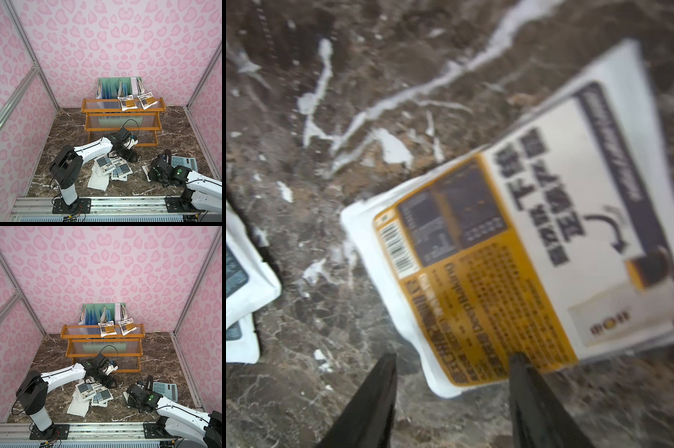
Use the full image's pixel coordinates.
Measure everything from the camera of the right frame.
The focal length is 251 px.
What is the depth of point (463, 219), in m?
0.11
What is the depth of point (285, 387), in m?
0.17
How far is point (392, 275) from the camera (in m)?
0.12
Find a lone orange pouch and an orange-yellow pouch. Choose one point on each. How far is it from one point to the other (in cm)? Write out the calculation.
Lone orange pouch: pixel (522, 252), depth: about 10.1 cm
Orange-yellow pouch: pixel (541, 232), depth: about 9.8 cm
Gap in the image plane: about 1.0 cm
Depth gap = 10.1 - 9.8 = 0.3 cm
Total distance = sqrt(gap in the image plane^2 + depth gap^2) = sqrt(1.0^2 + 0.3^2) = 1.0 cm
